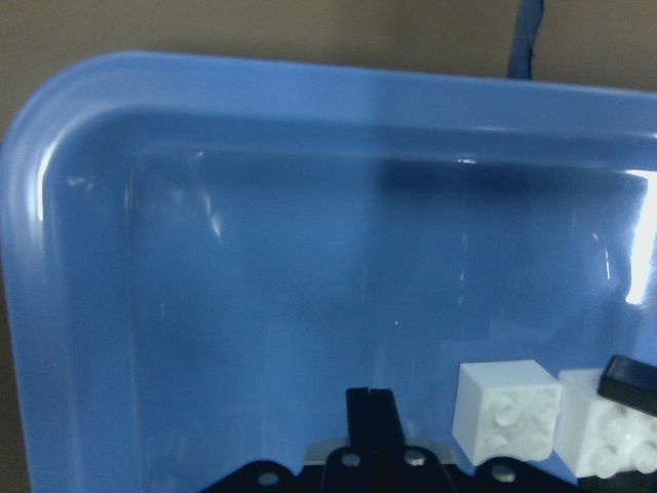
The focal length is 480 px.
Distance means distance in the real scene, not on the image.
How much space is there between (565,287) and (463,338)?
0.149 ft

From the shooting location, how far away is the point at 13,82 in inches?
5.45

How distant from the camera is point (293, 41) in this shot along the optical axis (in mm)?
149

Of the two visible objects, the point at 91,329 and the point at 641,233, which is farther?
the point at 641,233

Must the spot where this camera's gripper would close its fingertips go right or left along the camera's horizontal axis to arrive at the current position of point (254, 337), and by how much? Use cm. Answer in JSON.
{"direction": "left", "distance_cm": 4.0}

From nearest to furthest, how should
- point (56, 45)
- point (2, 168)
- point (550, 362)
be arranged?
point (2, 168) < point (56, 45) < point (550, 362)

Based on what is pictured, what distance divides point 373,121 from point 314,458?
0.116 meters

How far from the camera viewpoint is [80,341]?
0.445 ft

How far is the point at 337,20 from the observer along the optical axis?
0.150 m

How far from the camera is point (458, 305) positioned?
18.2cm

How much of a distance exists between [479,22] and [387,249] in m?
0.082

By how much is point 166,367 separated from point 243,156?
78 mm

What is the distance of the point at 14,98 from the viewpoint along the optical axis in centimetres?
13.9

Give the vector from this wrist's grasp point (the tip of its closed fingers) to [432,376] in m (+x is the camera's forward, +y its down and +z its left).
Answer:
(0.027, -0.007, -0.028)

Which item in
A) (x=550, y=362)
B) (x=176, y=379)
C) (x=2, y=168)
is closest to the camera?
(x=2, y=168)

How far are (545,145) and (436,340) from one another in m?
0.080

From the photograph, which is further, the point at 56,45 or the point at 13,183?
the point at 56,45

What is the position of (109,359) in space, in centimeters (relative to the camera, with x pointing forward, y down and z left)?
(15.3, 3.6, 7.1)

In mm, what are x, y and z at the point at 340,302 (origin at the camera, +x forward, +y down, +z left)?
(173, 20, -3)

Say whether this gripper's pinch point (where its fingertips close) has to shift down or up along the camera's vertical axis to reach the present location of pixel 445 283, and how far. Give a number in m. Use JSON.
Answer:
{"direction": "up", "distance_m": 0.044}

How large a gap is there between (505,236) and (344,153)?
0.069 metres

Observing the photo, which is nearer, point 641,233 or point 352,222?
point 352,222

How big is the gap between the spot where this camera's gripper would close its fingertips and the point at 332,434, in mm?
33

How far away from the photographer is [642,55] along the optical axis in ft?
0.558

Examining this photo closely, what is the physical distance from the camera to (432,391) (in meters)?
0.189

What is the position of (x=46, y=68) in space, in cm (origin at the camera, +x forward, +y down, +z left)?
(13.9, -5.3, 8.3)

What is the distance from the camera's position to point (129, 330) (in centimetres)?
16.0
